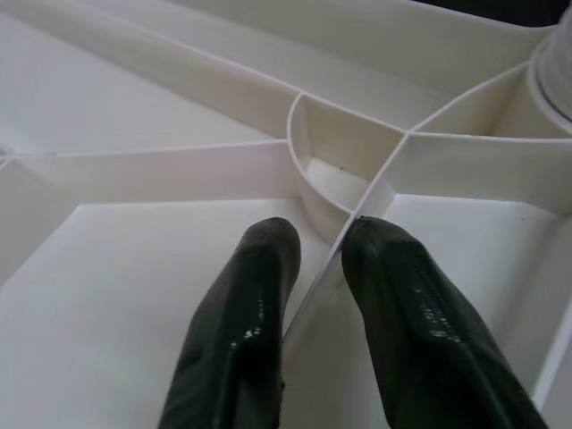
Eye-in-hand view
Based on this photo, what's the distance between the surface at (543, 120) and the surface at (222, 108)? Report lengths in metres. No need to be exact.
0.13
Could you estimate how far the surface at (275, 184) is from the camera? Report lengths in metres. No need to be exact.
0.13
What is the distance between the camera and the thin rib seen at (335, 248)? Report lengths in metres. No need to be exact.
0.09
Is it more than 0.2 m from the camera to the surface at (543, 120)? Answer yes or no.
No
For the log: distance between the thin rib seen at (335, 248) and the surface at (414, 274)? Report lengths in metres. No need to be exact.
0.03
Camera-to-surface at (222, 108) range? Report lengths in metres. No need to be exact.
0.18
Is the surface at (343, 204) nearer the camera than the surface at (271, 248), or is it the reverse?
surface at (271, 248)
